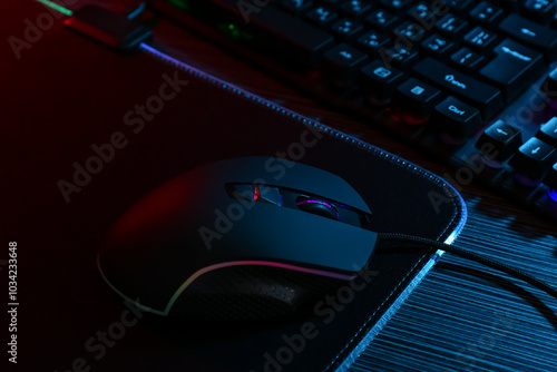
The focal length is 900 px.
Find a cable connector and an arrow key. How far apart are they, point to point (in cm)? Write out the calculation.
Cable connector: pixel (108, 27), depth ≈ 49.3 cm
Arrow key: pixel (499, 142), depth ≈ 40.3 cm
Difference in the image plane ≈ 20.4 cm
Depth difference = 49.3 - 40.3 = 9.0 cm
Total distance = sqrt(difference in the image plane^2 + depth difference^2) = sqrt(20.4^2 + 9.0^2) = 22.3 cm
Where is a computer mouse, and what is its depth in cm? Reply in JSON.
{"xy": [238, 241], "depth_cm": 34.8}
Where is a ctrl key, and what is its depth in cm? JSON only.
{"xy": [456, 119], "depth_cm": 40.9}
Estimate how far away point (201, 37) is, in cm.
50.0
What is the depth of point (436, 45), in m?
0.44
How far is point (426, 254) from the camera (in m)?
0.39
